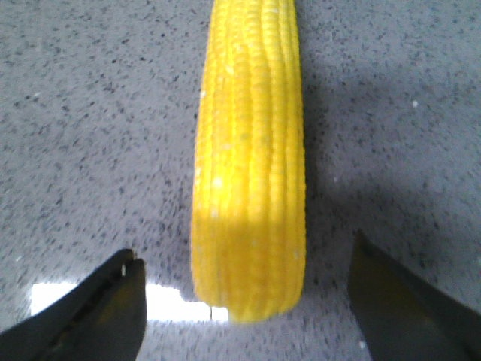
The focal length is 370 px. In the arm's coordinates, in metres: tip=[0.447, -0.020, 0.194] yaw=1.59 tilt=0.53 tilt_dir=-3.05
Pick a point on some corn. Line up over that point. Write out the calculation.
Corn: pixel (248, 244)
Spot straight below the gripper: (250, 265)
Offset right in the picture ~ -0.001 m
Offset up in the picture ~ 0.009 m
Picture right, in the arm's axes = (cos(yaw), sin(yaw)) = (cos(1.59), sin(1.59)) = (-0.019, 1.000)
Picture up, in the arm's axes = (-sin(yaw), cos(yaw)) = (-1.000, -0.019)
Move = offset right * picture right + offset up * picture up = -0.001 * (-0.019, 1.000) + 0.009 * (-1.000, -0.019) = (-0.009, -0.001) m
New position = tip + move = (0.447, -0.020) + (-0.009, -0.001) = (0.438, -0.021) m
Length of the move = sqrt((-0.009)**2 + (-0.001)**2) = 0.009 m
Lined up before the move (within 0.02 m)? 0.009 < 0.02, so yes
